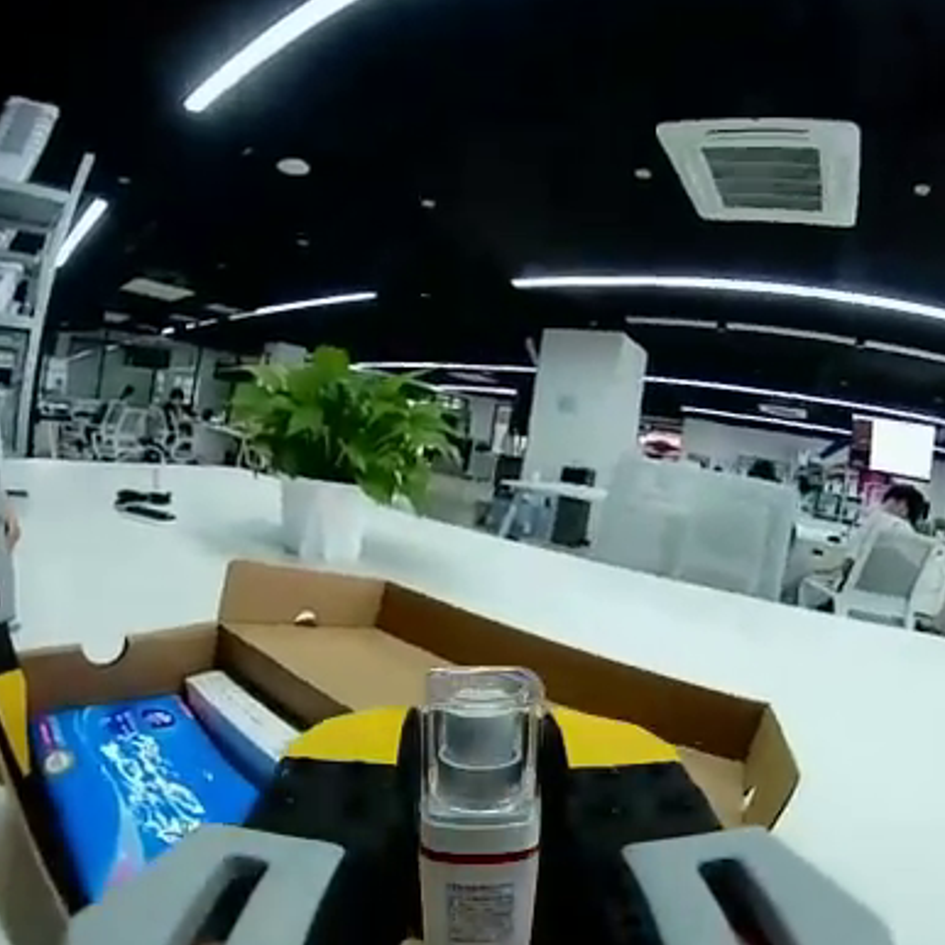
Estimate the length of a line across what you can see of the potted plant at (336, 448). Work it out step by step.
Actual size ≈ 28.6 cm
Edge pixels: (277, 474), (441, 403)
Apparent size = sqrt((441 - 277)^2 + (474 - 403)^2) = 179 px
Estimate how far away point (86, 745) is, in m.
0.164
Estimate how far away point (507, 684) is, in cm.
11.2
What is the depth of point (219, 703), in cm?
22.8
